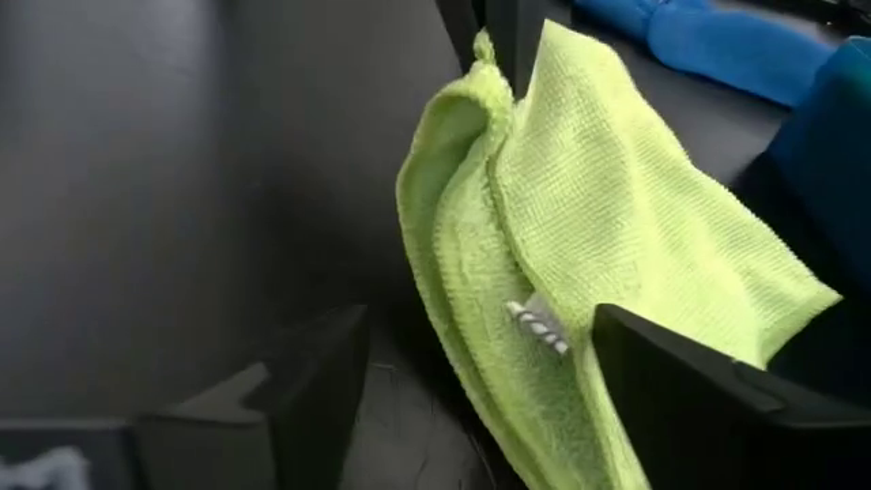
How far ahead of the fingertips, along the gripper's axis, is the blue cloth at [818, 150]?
roughly 146 millimeters
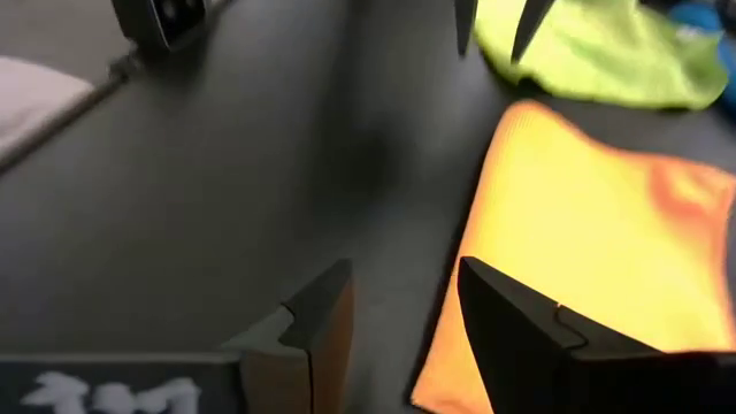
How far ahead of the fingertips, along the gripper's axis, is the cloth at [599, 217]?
roughly 109 millimeters
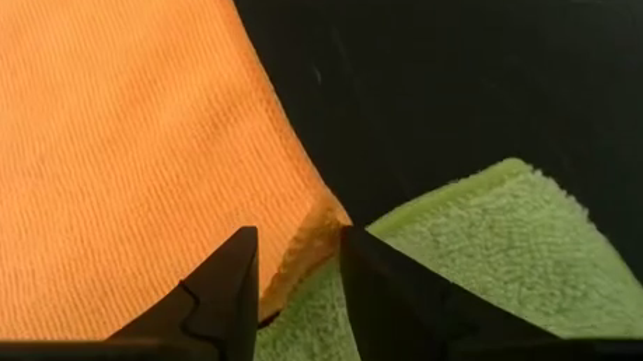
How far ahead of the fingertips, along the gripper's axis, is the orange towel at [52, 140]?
roughly 43 millimeters
